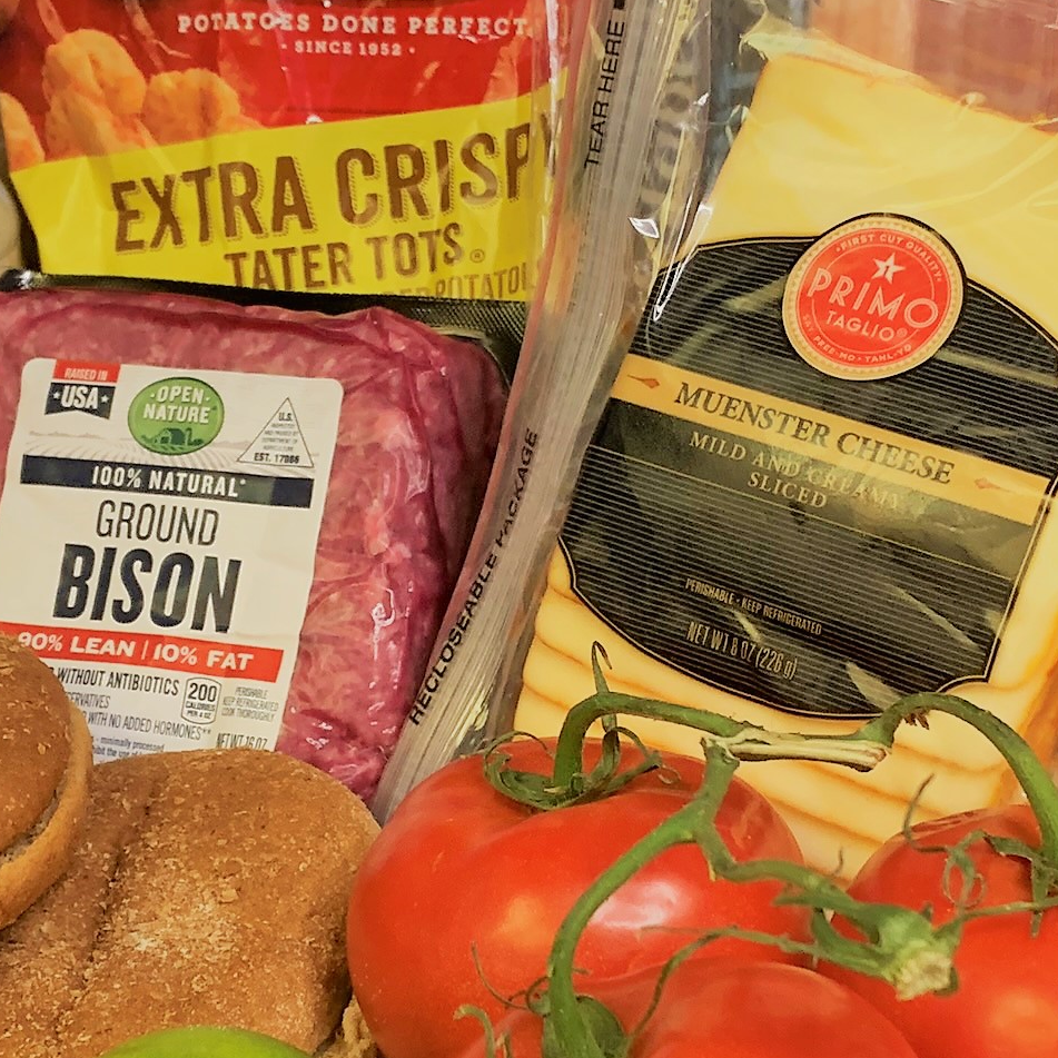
Please determine how far apart the raw ground meat at pixel 367,502 and the yellow cheese slice at pixel 1045,264 are. In mm, please.
142
